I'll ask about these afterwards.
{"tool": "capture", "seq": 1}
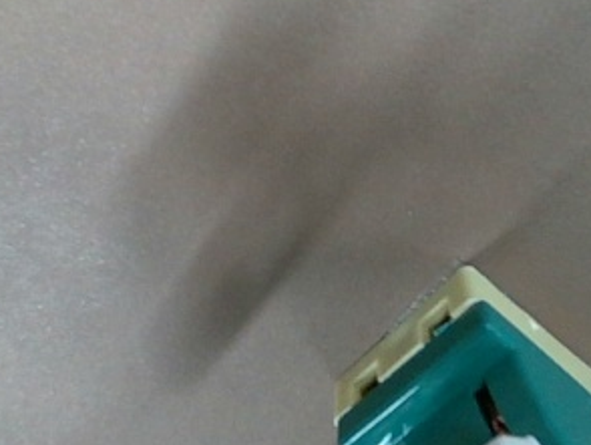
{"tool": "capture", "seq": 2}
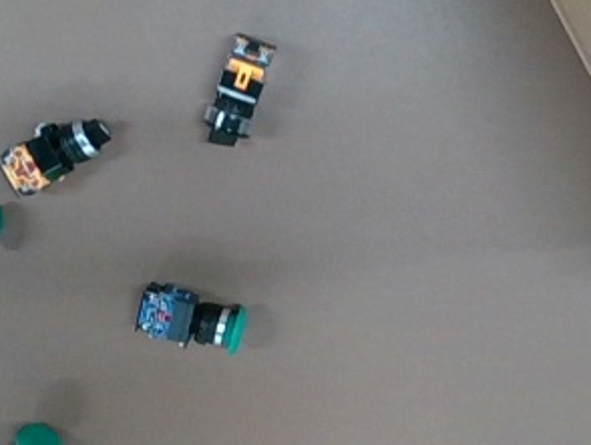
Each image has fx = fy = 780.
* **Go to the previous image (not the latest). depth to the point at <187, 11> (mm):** 153
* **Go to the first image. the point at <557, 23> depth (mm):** 149
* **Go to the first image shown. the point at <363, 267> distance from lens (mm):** 171
